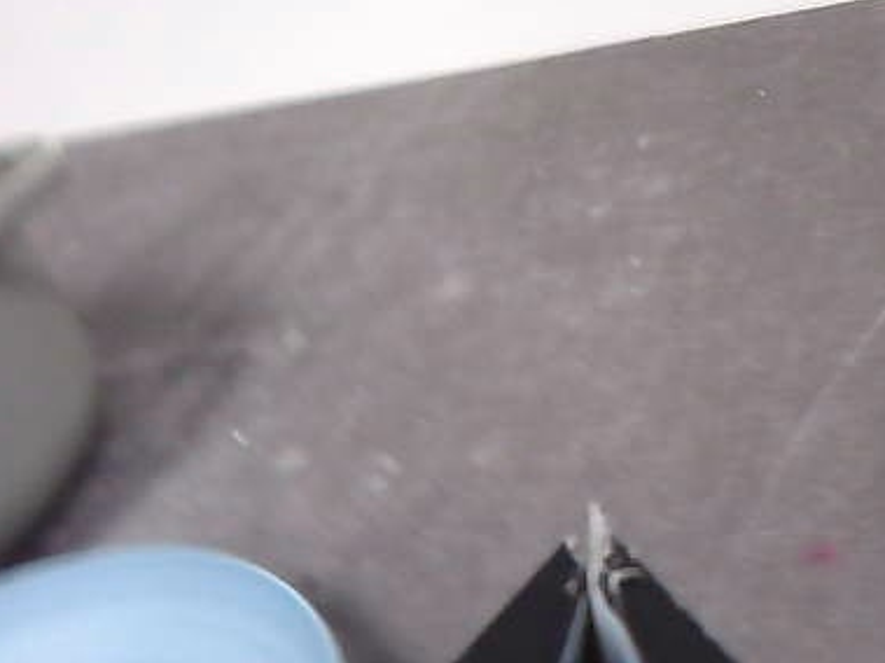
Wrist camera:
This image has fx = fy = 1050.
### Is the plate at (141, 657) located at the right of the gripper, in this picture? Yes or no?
no

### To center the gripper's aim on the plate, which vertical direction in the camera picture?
down

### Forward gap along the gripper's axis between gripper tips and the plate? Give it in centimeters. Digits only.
14.4

